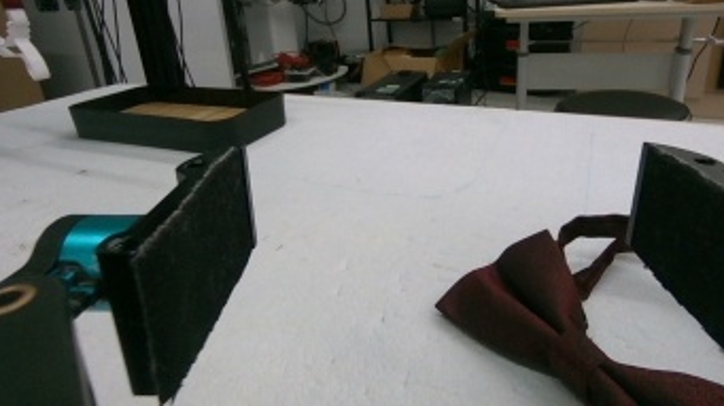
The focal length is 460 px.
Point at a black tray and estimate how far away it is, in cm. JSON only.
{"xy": [102, 120], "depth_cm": 42.6}
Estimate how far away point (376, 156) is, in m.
0.363
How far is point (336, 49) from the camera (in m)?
3.315
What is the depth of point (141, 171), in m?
0.360
